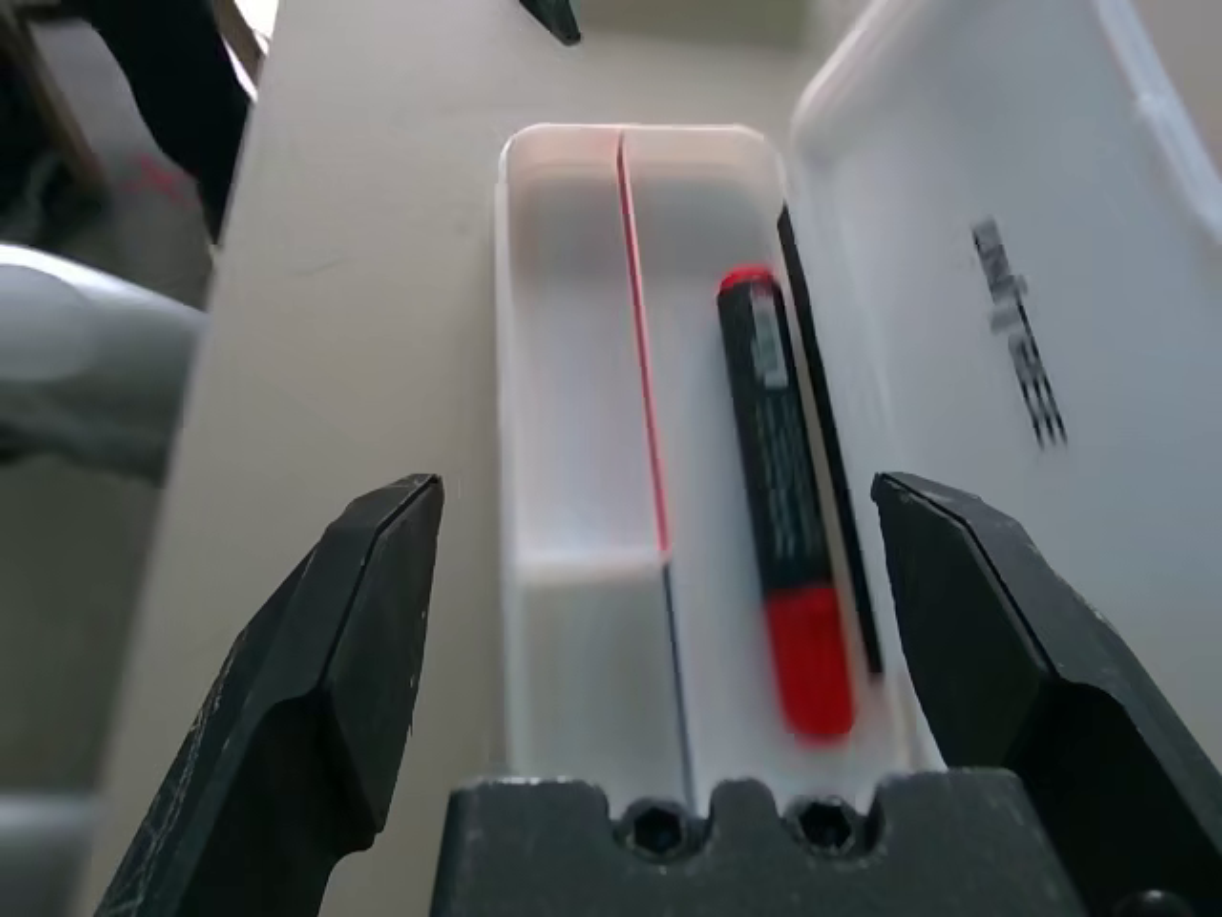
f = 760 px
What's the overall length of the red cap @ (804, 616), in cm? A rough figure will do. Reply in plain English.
The span of the red cap @ (804, 616) along its longest direction is 3 cm.

